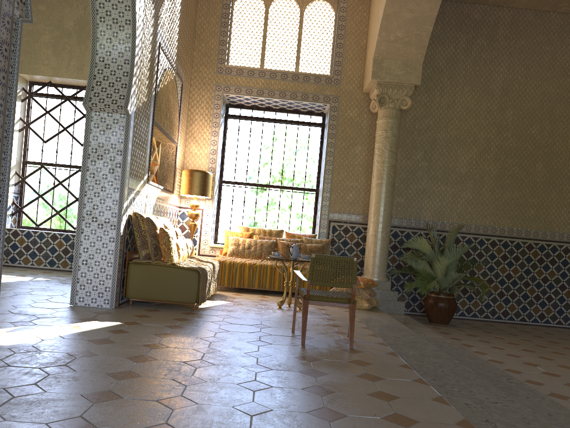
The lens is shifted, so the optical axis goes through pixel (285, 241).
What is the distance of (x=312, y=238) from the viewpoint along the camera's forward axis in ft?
42.0

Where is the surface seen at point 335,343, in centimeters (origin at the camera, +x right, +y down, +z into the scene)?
(69, 140, 676)

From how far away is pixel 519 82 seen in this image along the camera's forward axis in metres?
13.1

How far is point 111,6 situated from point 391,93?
270 inches

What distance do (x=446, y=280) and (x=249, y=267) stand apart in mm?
4492

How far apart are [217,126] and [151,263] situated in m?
5.72

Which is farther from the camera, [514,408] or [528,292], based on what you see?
[528,292]

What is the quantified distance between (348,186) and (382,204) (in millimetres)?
1279

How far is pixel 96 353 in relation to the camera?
16.9ft

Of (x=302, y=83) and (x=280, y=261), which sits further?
(x=302, y=83)

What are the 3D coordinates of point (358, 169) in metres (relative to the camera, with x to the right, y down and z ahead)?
(1.93, -1.90, 12.97)

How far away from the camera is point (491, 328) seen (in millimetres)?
11994

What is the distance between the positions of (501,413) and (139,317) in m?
5.07

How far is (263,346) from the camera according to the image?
6192 mm

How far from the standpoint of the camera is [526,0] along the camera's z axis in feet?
41.5

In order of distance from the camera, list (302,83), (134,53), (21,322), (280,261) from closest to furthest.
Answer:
1. (21,322)
2. (134,53)
3. (280,261)
4. (302,83)

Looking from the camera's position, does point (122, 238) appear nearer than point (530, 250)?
Yes

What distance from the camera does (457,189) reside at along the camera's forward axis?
42.9 ft

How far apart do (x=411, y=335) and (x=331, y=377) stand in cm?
332

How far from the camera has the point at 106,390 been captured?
13.4 ft

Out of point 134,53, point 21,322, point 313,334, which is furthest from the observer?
point 134,53

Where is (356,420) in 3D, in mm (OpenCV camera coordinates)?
(563, 1408, 3882)

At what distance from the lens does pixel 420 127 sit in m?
13.0
